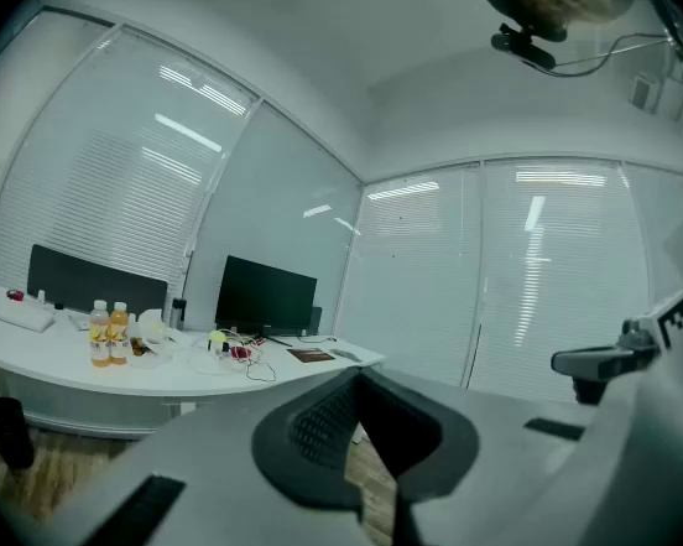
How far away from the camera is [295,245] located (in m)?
1.423

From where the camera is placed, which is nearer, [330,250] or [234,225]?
[234,225]

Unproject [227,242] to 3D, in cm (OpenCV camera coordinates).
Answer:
(-70.8, -19.2, 106.0)

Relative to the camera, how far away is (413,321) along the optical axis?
1.294 metres

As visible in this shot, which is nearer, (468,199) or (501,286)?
(501,286)

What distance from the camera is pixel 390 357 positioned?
133.9 cm

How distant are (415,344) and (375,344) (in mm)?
335

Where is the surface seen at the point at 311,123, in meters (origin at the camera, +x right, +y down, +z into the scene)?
(-0.283, -1.328, 1.402)

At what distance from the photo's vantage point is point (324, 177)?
1587 millimetres

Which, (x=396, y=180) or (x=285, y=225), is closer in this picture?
(x=285, y=225)

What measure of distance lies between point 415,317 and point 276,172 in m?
1.482

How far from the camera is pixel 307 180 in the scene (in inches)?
57.36

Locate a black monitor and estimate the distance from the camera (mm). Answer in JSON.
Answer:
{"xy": [266, 297], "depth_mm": 1089}

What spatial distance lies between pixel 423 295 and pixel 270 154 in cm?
153.6

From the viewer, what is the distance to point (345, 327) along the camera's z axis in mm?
1681

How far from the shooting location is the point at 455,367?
1.025 m

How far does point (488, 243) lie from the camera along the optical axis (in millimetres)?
1073

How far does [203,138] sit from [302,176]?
30.35 inches

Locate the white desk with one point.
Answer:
(66,377)
